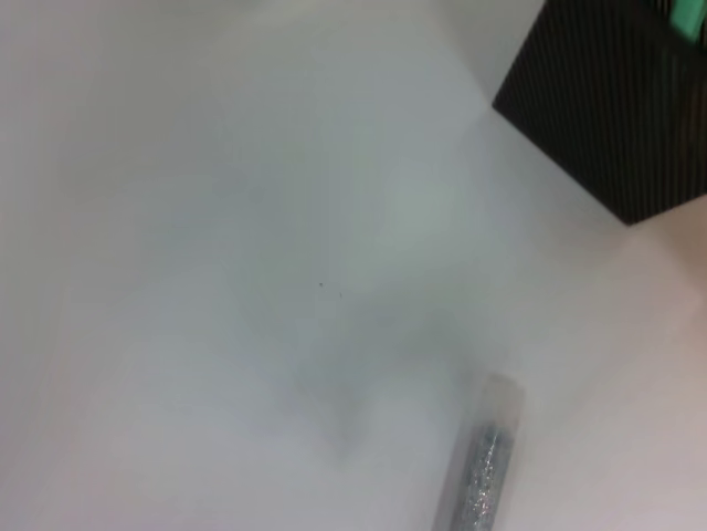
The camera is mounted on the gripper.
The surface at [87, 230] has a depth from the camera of 264 mm.
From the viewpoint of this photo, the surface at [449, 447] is 250 mm away.
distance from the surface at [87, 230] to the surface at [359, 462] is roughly 138 mm
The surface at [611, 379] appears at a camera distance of 252 mm.
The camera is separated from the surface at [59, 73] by 272 mm.
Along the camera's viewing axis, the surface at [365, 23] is 272 mm out.
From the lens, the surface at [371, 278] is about 259 mm away.
